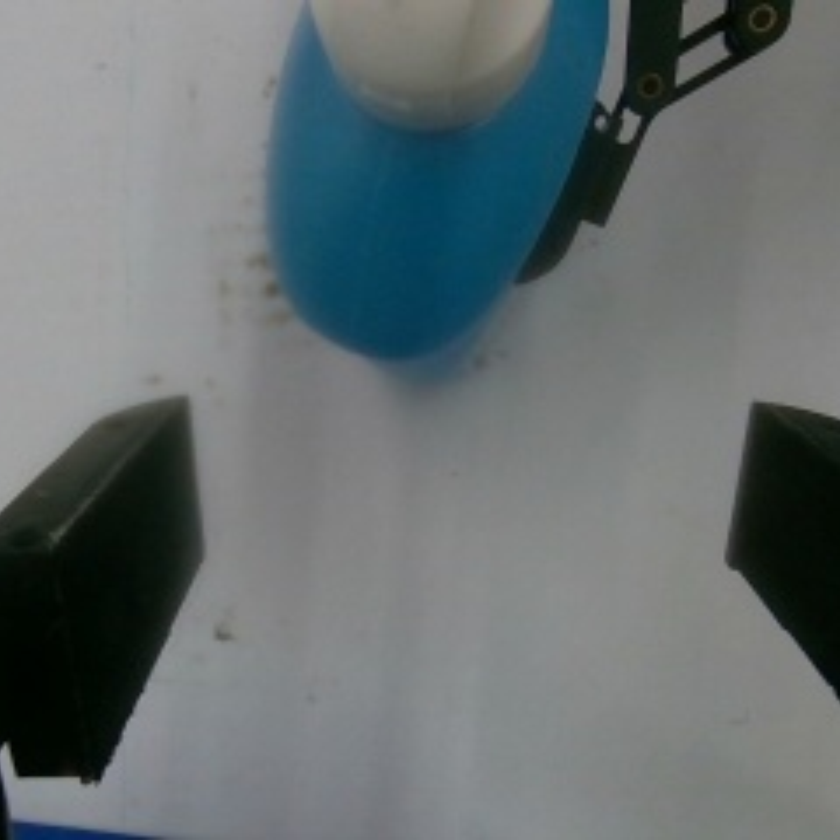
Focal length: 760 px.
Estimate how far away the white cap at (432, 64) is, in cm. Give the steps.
Physical span: about 2.7 cm
Endpoints: (334, 64), (533, 64)
Apparent span = 533 - 334 = 199 px
Depth = focal length * physical span / apparent span = 760 * 2.7 / 199 = 10.3 cm
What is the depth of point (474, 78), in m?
0.10
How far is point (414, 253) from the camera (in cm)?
12.6
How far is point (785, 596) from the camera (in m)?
0.09
